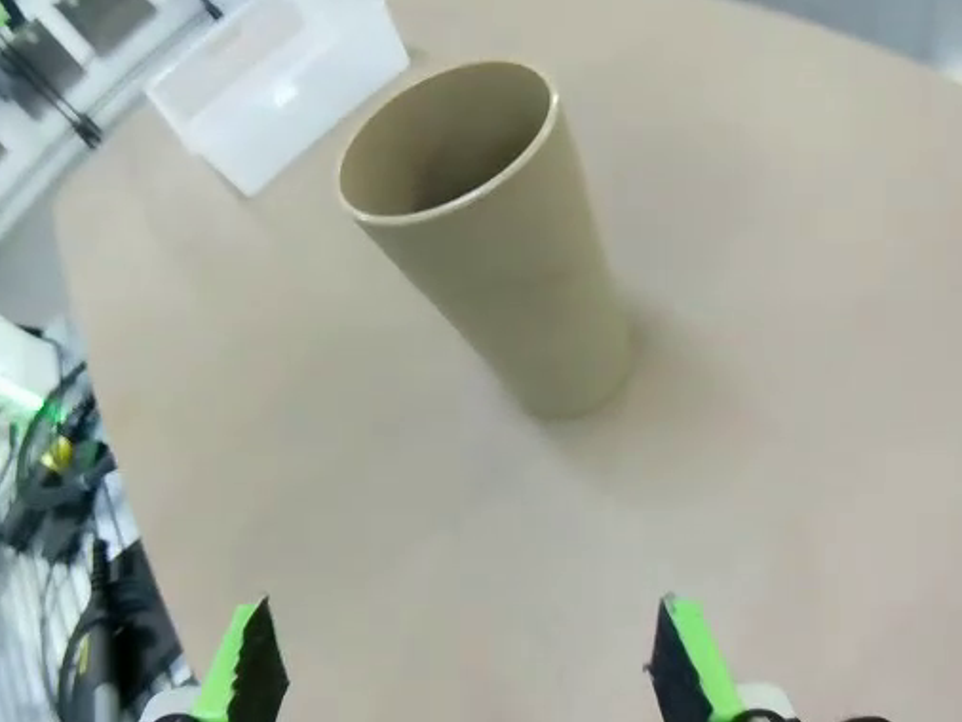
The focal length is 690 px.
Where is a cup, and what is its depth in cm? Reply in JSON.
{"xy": [489, 230], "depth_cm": 21.9}
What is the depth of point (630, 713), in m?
0.264
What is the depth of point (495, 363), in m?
0.308
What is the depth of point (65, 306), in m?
2.478
